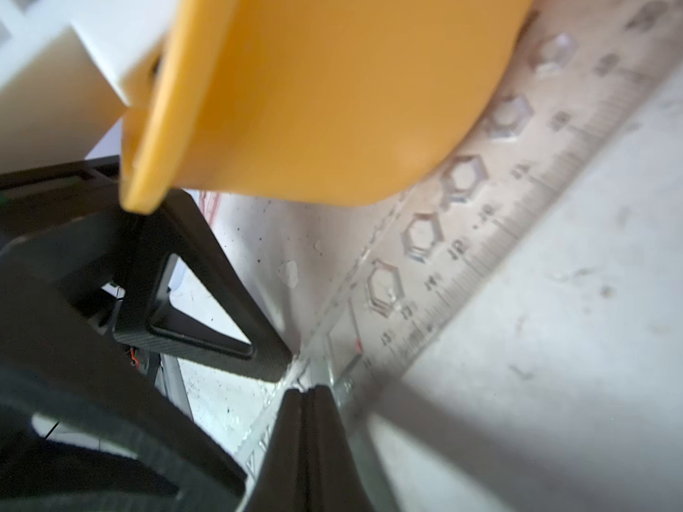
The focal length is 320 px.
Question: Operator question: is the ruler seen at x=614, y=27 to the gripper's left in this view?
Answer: no

